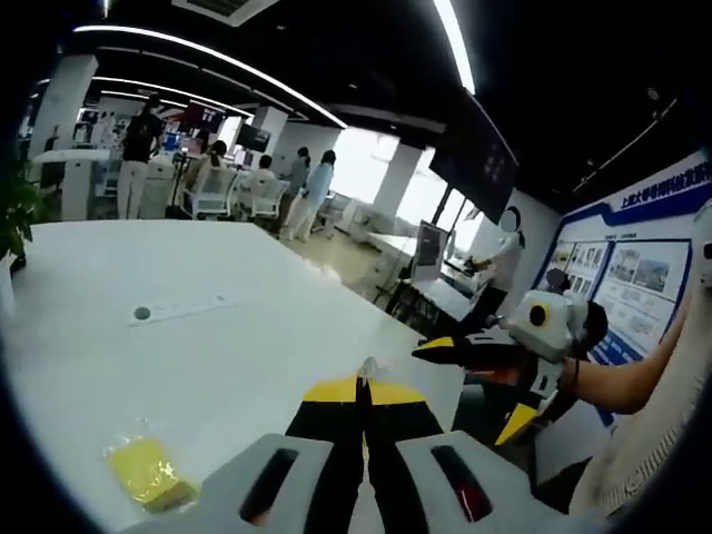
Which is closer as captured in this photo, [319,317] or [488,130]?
[319,317]

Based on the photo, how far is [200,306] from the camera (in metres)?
0.45

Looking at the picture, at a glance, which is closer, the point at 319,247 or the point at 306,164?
the point at 306,164

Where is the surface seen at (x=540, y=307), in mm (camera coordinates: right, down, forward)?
(187, 42, 191)

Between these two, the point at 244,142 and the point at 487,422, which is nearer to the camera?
the point at 487,422

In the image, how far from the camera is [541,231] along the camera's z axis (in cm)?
352.2

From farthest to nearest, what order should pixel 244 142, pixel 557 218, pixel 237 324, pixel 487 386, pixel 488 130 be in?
1. pixel 557 218
2. pixel 244 142
3. pixel 487 386
4. pixel 488 130
5. pixel 237 324

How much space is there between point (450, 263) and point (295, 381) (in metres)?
1.59

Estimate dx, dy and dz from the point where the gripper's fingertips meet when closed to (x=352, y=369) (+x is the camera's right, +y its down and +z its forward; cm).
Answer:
(-1.6, 17.9, 36.7)

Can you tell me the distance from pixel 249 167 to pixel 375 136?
126.84 inches

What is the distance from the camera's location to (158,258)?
0.50m

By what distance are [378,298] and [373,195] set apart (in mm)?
3014

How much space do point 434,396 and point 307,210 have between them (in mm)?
3460

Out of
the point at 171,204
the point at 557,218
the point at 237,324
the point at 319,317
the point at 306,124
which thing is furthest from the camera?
the point at 306,124

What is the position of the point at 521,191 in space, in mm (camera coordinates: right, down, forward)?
(3152, -1472, 3675)

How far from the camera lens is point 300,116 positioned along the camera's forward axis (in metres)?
5.59

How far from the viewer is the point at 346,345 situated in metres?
0.57

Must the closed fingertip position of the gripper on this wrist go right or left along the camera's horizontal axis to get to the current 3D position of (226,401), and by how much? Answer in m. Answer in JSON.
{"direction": "left", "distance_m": 0.210}

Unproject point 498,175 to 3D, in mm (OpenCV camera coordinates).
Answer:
(618, -409, 864)

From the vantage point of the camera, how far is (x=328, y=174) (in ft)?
11.20

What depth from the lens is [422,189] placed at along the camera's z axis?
15.627 ft

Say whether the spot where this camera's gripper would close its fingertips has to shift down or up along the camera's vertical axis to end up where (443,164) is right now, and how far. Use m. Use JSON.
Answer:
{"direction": "up", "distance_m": 0.391}

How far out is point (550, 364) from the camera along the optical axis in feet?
0.56

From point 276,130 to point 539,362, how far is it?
724.8cm

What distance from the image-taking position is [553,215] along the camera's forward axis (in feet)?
11.00

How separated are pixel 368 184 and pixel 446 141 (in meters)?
4.81

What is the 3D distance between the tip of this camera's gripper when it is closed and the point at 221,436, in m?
0.29
